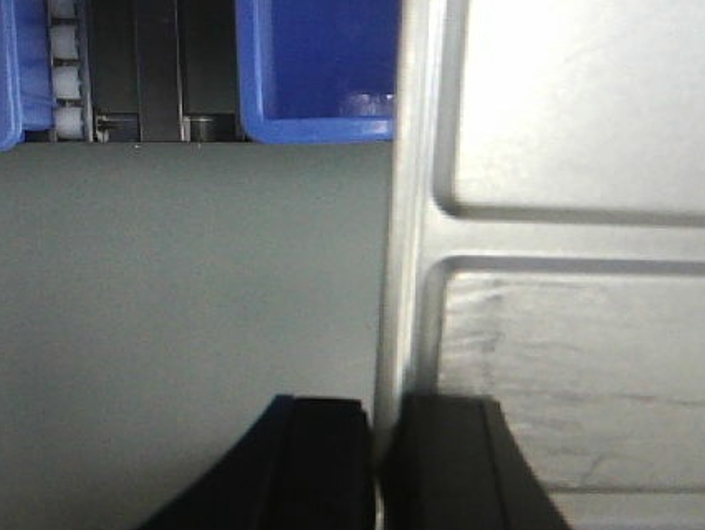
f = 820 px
| the tray @ [652, 250] depth from viewpoint | 12.3 cm. |
| spatial distance pixel [676, 524] to the tray @ [652, 250] | 4.9 cm. |
| depth of pixel [12, 260] | 91.9 cm. |
| depth reading for pixel [151, 423] | 93.0 cm. |
